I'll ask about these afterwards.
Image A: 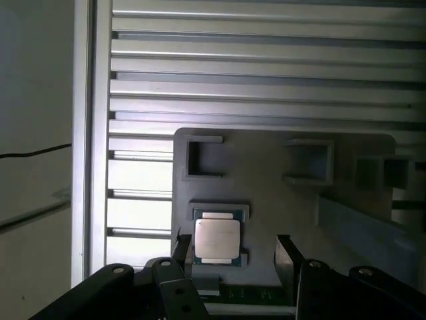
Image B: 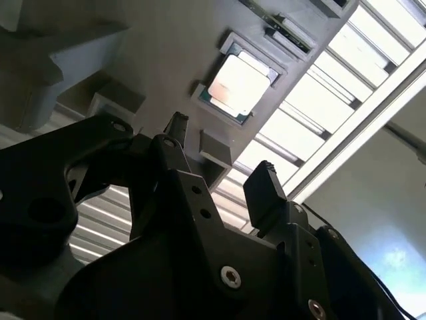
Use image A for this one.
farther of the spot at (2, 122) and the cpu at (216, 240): The spot at (2, 122)
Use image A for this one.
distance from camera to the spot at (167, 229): 26.9 cm
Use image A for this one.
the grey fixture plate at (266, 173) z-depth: 25.7 cm
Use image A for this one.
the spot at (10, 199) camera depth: 112.8 cm
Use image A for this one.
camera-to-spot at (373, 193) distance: 25.8 cm
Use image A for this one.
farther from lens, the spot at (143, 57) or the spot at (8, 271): The spot at (8, 271)
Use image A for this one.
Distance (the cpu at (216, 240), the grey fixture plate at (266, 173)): 8.0 cm
